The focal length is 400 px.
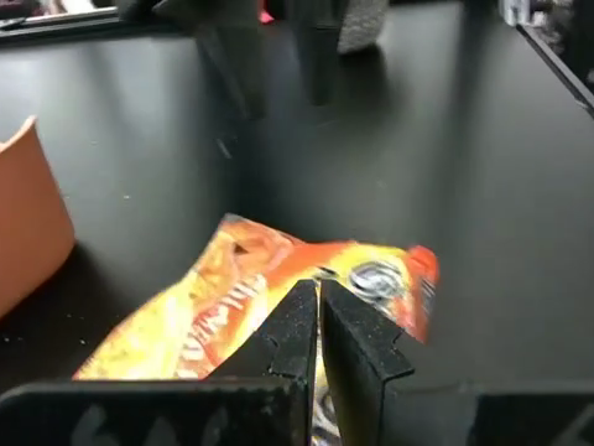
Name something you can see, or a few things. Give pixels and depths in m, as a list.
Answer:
- orange tray (5, 248): 0.186 m

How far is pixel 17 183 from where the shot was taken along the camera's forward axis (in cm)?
18.1

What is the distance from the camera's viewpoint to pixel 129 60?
0.473 m

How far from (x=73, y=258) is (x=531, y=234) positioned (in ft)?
0.822

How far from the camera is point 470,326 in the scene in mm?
172

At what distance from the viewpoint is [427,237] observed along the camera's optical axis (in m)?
0.212

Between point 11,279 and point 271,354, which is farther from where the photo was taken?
point 11,279

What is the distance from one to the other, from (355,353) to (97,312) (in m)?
0.170

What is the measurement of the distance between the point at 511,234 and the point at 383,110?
0.483 ft

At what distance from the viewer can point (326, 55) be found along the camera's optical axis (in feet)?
0.634

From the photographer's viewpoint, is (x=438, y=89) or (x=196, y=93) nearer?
(x=438, y=89)

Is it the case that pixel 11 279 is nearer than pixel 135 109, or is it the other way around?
pixel 11 279

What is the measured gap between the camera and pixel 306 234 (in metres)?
0.223

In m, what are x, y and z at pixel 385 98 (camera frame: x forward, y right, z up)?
(0.329, 0.071, 0.101)

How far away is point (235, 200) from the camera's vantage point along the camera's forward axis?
0.827ft

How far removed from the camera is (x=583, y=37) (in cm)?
49.2

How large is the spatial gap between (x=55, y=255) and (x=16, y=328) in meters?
0.041

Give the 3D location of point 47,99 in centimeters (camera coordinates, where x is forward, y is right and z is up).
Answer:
(41.3, -26.5, 13.1)
